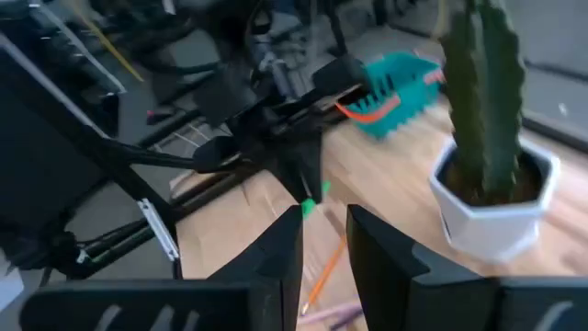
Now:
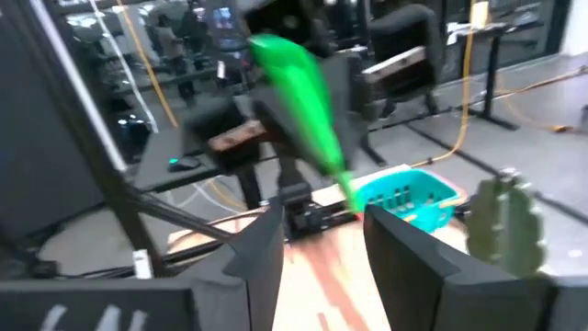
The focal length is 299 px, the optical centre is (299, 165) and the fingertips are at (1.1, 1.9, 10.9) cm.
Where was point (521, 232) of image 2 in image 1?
[499, 59]
